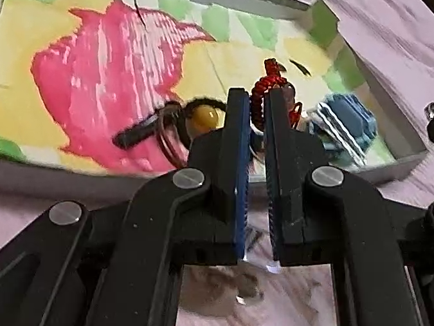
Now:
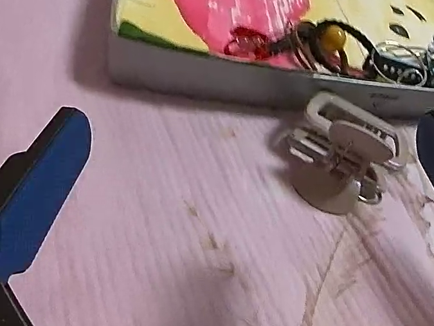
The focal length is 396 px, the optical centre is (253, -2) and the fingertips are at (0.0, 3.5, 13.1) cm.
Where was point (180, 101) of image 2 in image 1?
[42, 203]
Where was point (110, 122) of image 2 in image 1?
out of view
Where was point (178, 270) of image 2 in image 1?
out of view
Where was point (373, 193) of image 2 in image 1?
[253, 292]
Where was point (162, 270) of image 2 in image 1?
out of view
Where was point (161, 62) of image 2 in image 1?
[12, 173]
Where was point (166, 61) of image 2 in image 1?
[18, 172]
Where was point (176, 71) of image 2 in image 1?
[30, 180]
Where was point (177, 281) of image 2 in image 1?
out of view
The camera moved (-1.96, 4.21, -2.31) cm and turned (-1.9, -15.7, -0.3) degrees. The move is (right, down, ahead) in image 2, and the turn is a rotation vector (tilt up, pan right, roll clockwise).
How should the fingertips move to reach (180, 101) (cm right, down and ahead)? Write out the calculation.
In image 1: (42, 203)
Lens distortion: too large to triangulate
Depth by eye ≈ 20.8 cm
Right of the camera ≈ -4.0 cm
Down from the camera ≈ 5.6 cm
Offset = (right, down, depth) - fingertips = (-4.0, 5.6, 20.8) - (0.0, 3.5, 13.1) = (-4.0, 2.1, 7.7) cm
Between the fingers? no
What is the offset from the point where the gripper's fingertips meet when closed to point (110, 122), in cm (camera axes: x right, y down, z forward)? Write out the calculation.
In image 1: out of view, so can't triangulate
Depth by eye ≈ 17.9 cm
Right of the camera ≈ -7.0 cm
Down from the camera ≈ 6.1 cm
Offset = (right, down, depth) - fingertips = (-7.0, 6.1, 17.9) - (0.0, 3.5, 13.1) = (-7.0, 2.6, 4.8) cm
Between the fingers? no
